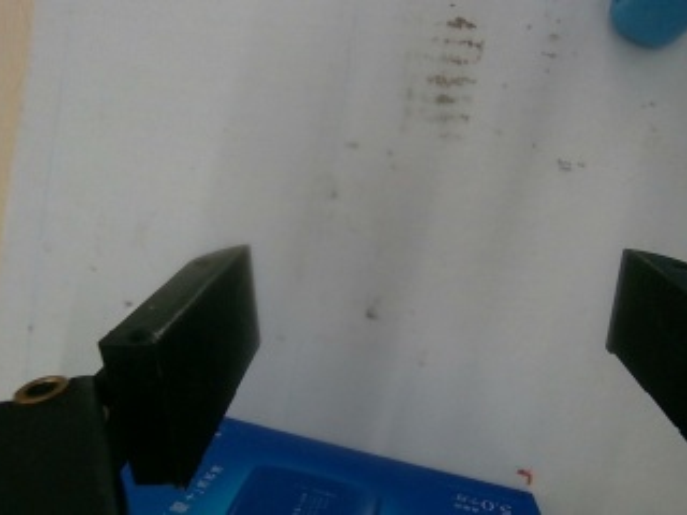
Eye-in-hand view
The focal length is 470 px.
Prompt: distance camera the surface at 297,451
[A] 7.7 cm [B] 14.5 cm [C] 27.3 cm
Response: C

Prompt: How far away from the viewer does the surface at 41,101 sit?
[A] 59.9 cm [B] 31.3 cm
Response: B

Prompt: The surface at 544,488 is less than 60 cm from camera, true?
[A] Yes [B] No
Response: A

Prompt: Which object lies further away from the lens, the surface at 662,183 or the surface at 129,361?
[A] the surface at 662,183 [B] the surface at 129,361
Response: A

Prompt: Find the distance between the surface at 563,297 and the camera.
[A] 26.4 cm [B] 52.5 cm
Response: A

Prompt: What's the distance to the surface at 329,288 from the camera position?
[A] 212.2 cm [B] 28.6 cm [C] 55.8 cm [D] 108.9 cm
Response: B

